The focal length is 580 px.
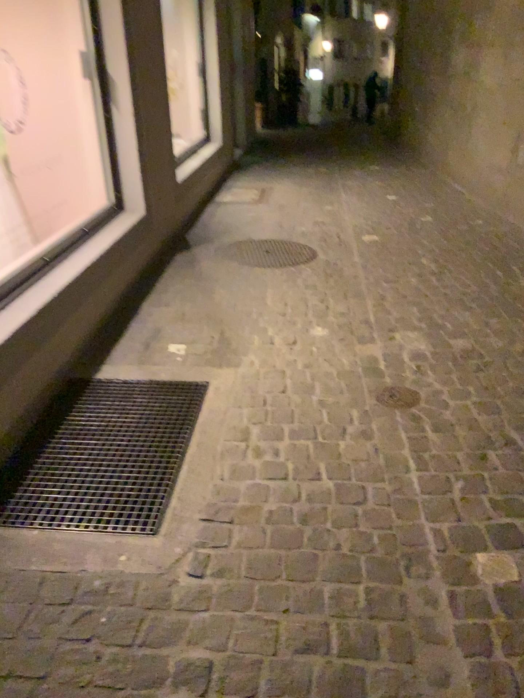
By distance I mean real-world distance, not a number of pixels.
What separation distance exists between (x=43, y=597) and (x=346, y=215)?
3.95 metres

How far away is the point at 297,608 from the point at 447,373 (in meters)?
1.38

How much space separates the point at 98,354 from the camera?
278 cm

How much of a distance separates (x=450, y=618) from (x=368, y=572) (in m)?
0.23

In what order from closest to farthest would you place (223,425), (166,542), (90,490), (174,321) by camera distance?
(166,542), (90,490), (223,425), (174,321)

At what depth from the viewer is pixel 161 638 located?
144cm

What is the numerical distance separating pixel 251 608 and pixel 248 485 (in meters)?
0.48

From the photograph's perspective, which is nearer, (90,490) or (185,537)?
(185,537)

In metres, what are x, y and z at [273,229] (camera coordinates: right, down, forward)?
(0.09, -0.88, 4.55)

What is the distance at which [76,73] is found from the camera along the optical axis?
11.4 feet

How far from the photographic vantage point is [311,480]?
196 cm

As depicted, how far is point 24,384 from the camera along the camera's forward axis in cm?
230

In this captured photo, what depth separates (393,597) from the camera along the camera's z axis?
1.53 metres

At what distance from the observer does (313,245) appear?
4188 mm

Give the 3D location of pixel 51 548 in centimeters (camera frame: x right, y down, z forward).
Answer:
(-62, 61, 171)

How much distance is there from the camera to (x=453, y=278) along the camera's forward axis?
11.5 feet

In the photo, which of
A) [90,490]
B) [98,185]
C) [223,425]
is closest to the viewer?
[90,490]

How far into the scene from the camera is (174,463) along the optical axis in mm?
2053

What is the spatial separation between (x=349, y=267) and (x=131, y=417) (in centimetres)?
199

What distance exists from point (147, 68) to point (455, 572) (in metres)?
3.45

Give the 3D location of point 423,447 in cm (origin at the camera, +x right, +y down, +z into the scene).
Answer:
(58, 38, 209)

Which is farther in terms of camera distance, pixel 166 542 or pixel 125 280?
pixel 125 280

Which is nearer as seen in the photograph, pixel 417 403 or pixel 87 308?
pixel 417 403
